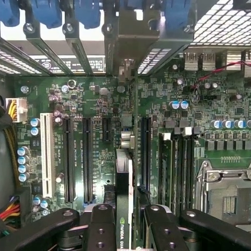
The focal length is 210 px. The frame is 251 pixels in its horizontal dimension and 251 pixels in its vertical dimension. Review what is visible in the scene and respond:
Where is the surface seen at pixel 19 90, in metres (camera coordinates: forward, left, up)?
(0.208, 0.110, 0.037)

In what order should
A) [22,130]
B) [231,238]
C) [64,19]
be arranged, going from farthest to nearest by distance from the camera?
[22,130] → [64,19] → [231,238]

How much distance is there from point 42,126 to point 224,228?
0.576ft

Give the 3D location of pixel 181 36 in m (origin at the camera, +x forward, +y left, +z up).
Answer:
(0.110, -0.029, 0.047)

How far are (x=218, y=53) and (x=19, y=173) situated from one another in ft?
0.77

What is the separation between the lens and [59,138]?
0.700 ft

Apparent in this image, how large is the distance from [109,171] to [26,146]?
0.302 feet

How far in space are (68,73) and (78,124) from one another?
0.05 meters

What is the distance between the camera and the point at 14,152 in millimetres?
206

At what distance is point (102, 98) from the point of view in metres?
0.22

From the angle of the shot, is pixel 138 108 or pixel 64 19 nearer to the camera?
pixel 64 19

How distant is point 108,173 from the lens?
221 mm

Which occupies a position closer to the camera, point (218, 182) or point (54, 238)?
point (54, 238)

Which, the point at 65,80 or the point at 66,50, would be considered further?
the point at 65,80

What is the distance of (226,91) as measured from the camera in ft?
0.73

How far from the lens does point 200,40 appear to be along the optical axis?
173 mm

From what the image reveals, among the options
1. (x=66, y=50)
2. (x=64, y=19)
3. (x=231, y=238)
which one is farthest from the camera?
(x=66, y=50)

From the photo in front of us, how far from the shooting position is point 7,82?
8.05 inches

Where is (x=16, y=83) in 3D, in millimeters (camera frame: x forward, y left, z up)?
(207, 112, 44)

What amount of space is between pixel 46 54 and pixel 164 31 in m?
0.08

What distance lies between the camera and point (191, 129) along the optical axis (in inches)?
8.16

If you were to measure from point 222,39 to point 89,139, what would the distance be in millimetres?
151

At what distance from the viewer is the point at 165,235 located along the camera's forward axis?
7.9cm
